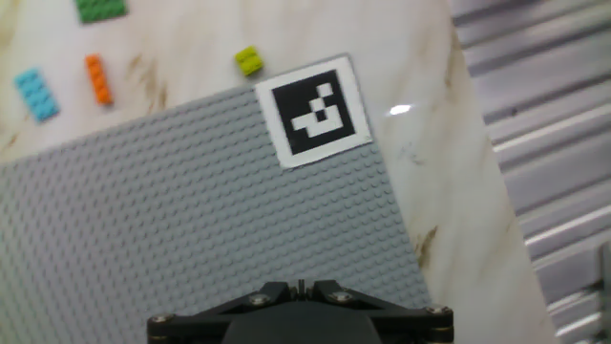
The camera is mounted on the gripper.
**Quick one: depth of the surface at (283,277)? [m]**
0.316

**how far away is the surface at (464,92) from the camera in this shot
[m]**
0.331

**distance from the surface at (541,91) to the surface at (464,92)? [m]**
0.065

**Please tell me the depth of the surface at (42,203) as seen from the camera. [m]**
0.297

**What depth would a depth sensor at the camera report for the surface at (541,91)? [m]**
0.341

